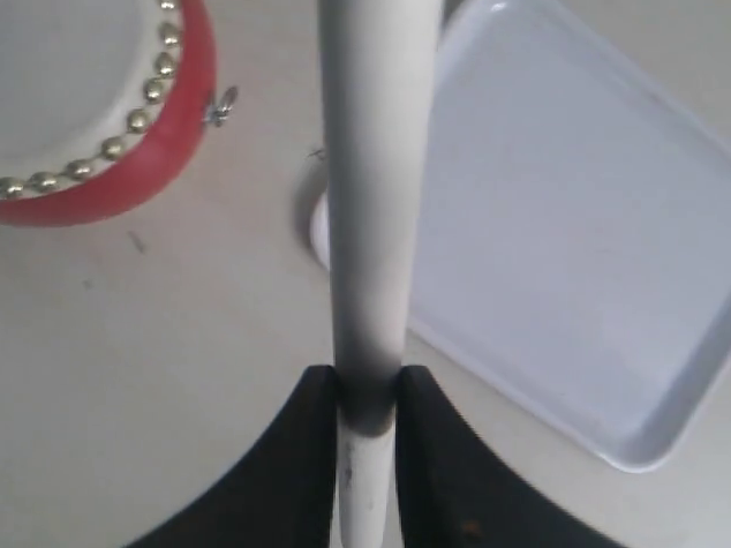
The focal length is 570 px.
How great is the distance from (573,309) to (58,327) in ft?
0.938

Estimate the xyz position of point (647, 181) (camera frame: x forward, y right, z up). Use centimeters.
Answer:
(33.8, 16.7, 5.5)

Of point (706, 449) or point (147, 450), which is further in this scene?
point (706, 449)

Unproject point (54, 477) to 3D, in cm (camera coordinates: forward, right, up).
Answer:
(30.5, -16.3, -10.6)

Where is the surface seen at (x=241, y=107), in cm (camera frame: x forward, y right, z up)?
(31.0, -6.8, 9.1)

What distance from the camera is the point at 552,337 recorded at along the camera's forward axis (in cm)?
33.6

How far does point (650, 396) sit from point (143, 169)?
30.8 cm

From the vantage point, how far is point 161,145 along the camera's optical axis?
0.752 ft

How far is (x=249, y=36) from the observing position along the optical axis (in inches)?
12.15

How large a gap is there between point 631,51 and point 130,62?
28.2 centimetres

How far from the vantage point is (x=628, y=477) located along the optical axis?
0.351 m

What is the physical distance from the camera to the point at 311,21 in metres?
0.313

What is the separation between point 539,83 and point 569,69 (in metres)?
0.020

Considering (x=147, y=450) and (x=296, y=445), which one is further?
(x=147, y=450)

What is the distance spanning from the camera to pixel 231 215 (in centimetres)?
31.2

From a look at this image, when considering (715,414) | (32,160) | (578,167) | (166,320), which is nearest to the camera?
(32,160)

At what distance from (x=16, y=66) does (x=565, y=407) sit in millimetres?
315

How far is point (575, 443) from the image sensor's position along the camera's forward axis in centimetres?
34.5

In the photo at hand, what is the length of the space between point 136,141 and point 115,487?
0.195 metres

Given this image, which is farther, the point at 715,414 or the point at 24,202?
the point at 715,414

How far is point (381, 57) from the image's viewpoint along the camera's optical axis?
0.068 m

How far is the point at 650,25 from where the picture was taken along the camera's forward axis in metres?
0.337

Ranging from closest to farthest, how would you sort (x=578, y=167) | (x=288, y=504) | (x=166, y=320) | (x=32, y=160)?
(x=288, y=504)
(x=32, y=160)
(x=166, y=320)
(x=578, y=167)
